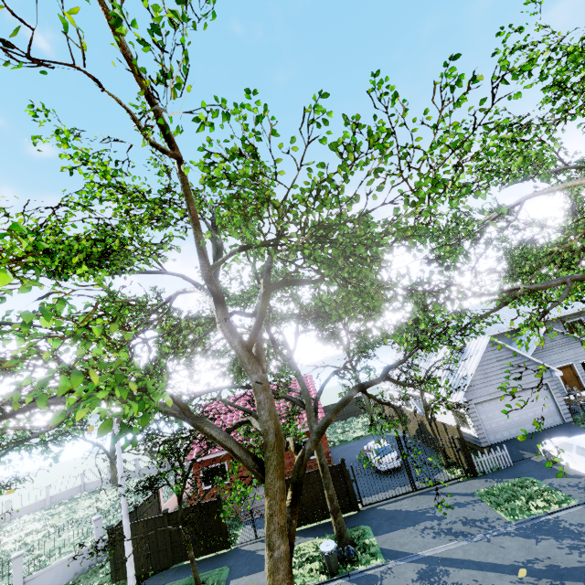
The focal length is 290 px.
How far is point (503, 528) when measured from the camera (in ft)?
38.5

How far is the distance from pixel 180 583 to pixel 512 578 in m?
13.7

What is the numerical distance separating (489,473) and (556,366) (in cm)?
1387

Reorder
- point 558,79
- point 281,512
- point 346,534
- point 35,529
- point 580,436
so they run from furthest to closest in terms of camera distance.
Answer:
point 35,529
point 580,436
point 346,534
point 558,79
point 281,512

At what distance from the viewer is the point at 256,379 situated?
20.0ft

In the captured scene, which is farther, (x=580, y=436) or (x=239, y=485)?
(x=580, y=436)

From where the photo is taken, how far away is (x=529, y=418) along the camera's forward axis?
60.3ft

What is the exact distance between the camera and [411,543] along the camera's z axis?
12242mm

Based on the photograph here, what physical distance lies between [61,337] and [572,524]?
17243 millimetres

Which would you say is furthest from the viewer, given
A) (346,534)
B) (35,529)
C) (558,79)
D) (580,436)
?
(35,529)

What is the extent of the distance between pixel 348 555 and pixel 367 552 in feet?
2.82

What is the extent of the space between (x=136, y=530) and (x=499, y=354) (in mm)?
23862

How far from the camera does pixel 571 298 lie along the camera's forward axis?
8406 mm

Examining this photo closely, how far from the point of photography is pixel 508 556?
10.3m

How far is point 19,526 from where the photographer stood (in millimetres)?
29656

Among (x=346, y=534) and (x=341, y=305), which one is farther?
(x=346, y=534)

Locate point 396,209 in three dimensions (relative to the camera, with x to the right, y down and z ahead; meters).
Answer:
(1.54, -1.22, 4.33)

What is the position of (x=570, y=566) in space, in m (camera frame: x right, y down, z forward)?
(8.83, 8.69, 9.28)

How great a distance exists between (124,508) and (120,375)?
14.9 metres

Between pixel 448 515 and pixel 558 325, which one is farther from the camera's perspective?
pixel 558 325

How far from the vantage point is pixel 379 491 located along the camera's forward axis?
1702cm

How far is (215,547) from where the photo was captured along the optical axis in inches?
602

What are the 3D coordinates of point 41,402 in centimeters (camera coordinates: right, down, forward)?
(-233, 102, 272)
